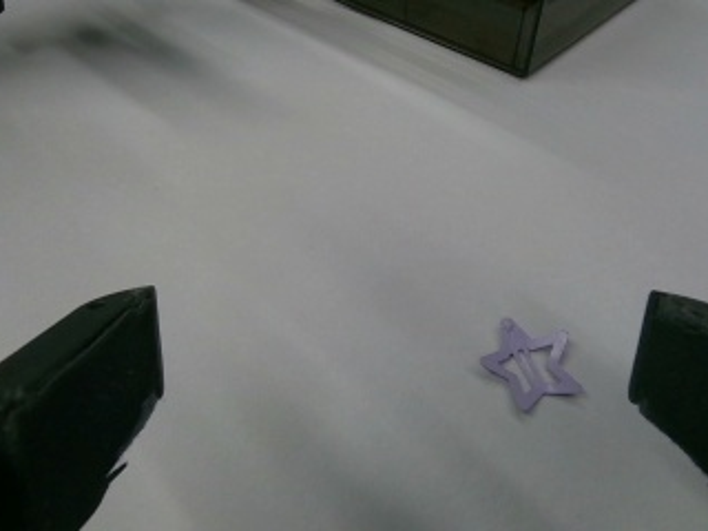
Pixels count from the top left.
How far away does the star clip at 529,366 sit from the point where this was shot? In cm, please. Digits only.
14.6

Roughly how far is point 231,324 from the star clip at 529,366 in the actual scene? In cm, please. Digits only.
9.8

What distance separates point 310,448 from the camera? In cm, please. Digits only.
13.8

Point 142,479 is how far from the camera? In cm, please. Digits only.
13.6

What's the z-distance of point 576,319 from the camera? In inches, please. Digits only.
6.1

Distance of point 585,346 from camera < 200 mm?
Yes

